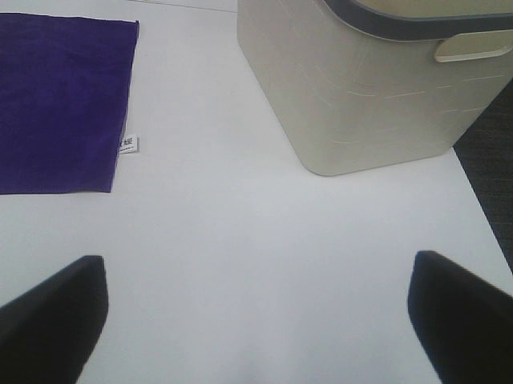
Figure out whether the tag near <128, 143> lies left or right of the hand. Left.
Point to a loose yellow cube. Not in frame.
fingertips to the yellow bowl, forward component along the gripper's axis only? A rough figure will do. Yellow bowl not found.
